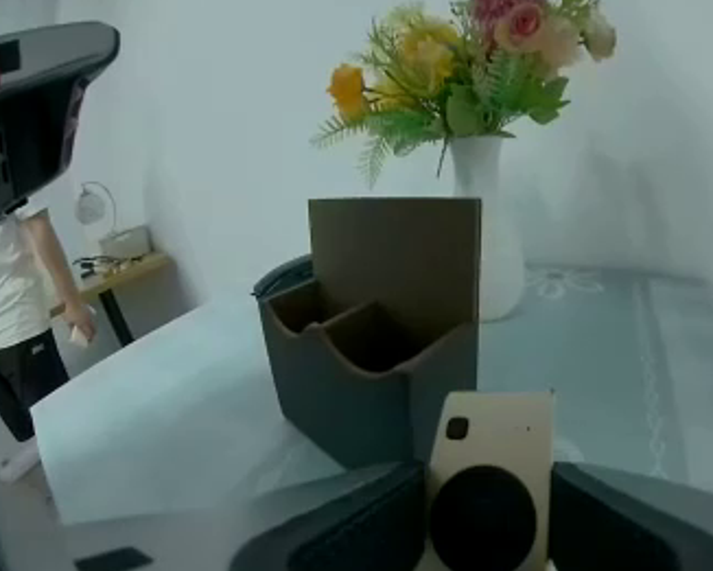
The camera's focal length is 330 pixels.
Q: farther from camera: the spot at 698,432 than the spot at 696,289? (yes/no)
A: no
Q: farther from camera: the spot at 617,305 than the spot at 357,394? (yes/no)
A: yes
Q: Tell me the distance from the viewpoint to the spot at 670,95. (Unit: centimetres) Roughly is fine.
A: 25
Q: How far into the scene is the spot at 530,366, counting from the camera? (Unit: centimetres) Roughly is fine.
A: 25
